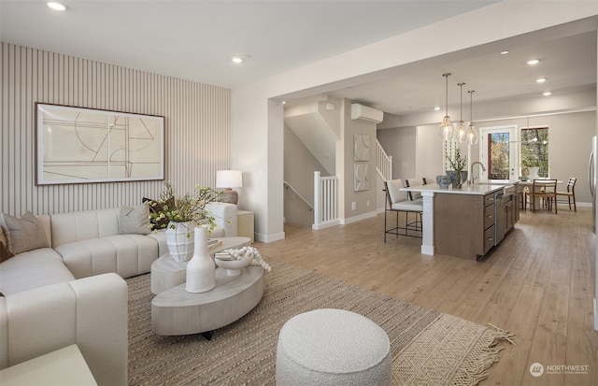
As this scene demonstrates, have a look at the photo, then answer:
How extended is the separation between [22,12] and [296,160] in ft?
16.5

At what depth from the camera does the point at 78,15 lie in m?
2.77

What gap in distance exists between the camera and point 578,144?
817 cm

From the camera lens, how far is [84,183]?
3838mm

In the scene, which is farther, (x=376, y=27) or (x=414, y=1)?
(x=376, y=27)

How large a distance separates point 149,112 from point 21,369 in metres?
3.82

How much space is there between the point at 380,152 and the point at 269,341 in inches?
256

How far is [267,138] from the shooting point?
482 centimetres

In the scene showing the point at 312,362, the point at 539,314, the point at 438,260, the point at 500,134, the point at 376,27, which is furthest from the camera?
the point at 500,134

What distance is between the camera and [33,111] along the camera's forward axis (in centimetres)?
347

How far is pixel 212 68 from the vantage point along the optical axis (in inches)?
166

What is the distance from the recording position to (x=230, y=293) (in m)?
2.21

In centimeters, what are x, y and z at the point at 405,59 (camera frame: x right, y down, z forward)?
(105, -133, 317)

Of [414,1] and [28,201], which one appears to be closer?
[414,1]

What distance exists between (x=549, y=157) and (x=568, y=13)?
8.02 m

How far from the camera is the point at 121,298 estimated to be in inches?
56.2

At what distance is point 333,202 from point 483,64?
3.32 metres

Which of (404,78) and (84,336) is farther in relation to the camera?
(404,78)

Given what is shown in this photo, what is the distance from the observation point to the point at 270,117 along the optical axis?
15.9ft

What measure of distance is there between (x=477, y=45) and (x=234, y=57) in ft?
8.39

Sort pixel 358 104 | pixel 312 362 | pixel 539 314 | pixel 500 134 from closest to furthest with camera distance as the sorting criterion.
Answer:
pixel 312 362 → pixel 539 314 → pixel 358 104 → pixel 500 134

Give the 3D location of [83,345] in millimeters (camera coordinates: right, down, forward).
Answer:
(-903, 638, 1340)

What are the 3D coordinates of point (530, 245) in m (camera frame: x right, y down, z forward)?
(3.30, 0.75, 4.57)
